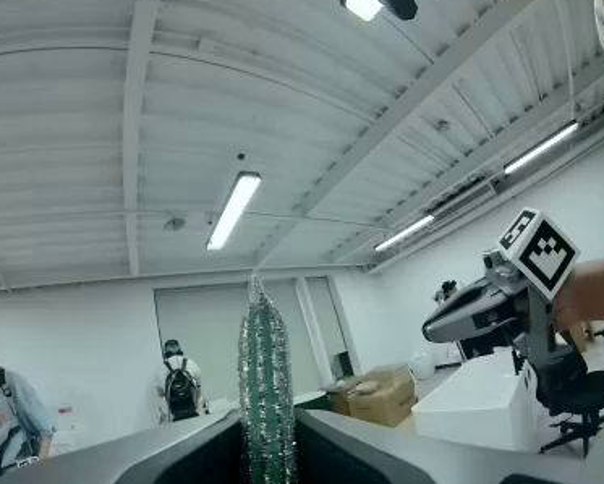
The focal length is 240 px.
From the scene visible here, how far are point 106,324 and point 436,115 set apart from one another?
463.8 cm

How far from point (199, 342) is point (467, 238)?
493.3 cm

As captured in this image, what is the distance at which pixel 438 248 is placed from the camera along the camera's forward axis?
464.4 centimetres

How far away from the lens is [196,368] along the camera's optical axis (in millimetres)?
2343

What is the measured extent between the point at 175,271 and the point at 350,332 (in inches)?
135.37

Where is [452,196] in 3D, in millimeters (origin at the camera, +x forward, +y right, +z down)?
(3905, 2514, -818)

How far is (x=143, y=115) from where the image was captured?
1429 mm

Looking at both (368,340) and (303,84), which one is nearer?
(303,84)

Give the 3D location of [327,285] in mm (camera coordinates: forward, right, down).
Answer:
(5138, 562, 918)

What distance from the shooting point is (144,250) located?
2.82m

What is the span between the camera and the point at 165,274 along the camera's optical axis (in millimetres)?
3181

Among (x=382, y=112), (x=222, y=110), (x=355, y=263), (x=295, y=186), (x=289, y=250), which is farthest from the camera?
(x=355, y=263)

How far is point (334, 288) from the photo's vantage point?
16.439ft

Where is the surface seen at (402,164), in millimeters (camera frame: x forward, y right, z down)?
(2950, 1225, -965)

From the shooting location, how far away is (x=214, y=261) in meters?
3.69

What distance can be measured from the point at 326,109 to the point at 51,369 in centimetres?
417.4

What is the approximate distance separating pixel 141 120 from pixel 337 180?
1921mm

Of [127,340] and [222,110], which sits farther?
[127,340]

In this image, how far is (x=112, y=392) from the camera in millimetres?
2095

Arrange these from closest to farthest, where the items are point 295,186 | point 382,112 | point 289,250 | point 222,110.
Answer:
point 222,110
point 382,112
point 295,186
point 289,250

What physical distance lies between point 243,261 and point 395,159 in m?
2.69

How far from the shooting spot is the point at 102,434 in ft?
5.69

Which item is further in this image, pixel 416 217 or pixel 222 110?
pixel 416 217
